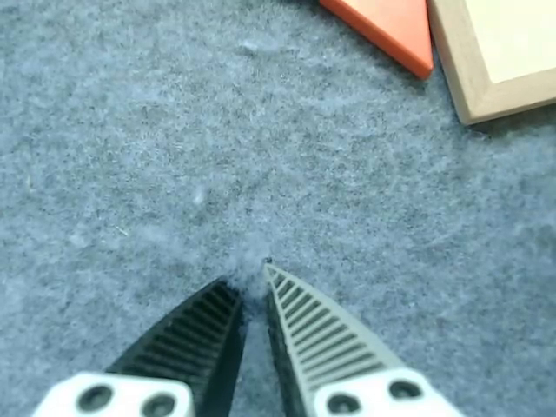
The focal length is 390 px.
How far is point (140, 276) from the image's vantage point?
136 millimetres

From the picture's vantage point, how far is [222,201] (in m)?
0.135

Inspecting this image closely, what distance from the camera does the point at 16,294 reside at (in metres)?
0.139

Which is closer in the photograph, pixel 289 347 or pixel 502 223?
pixel 289 347

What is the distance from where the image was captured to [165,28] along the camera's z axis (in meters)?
0.144

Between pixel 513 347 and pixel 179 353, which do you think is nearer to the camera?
pixel 179 353

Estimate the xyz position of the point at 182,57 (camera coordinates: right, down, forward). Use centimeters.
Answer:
(-3.4, -5.5, 14.2)

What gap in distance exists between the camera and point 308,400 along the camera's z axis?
0.241 ft

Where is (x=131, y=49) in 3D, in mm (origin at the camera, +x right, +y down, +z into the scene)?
(-53, -58, 144)

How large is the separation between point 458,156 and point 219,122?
0.082m

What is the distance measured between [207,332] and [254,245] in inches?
1.57

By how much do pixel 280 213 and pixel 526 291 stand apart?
0.269 feet

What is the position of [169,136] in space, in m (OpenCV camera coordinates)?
(-0.038, -0.026, 0.140)

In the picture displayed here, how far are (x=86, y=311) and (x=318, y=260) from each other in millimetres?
82

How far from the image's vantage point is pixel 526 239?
12.5 centimetres

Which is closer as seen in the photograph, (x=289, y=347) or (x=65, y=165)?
(x=289, y=347)

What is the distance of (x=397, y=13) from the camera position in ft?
0.417

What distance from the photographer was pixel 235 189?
0.135 m

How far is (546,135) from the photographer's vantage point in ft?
0.420

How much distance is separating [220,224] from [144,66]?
64 mm

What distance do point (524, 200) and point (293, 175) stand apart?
7.5 centimetres
